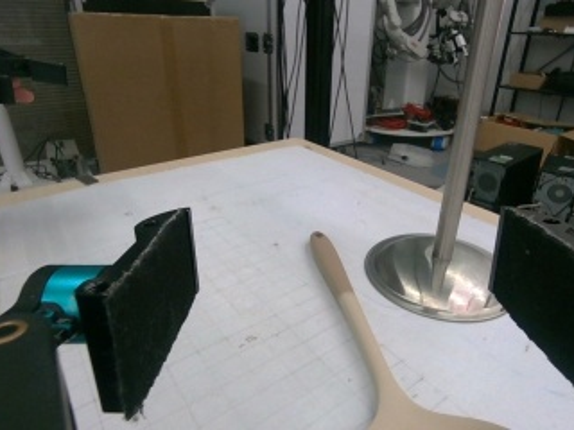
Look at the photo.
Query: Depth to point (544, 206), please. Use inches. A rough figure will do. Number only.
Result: 61
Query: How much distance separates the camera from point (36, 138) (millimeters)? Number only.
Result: 2420
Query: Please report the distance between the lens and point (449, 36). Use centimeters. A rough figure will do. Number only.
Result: 301
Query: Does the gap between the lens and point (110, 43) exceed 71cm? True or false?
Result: true
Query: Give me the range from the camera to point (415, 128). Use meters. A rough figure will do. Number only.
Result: 2.88
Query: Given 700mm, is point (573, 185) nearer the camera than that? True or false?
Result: false
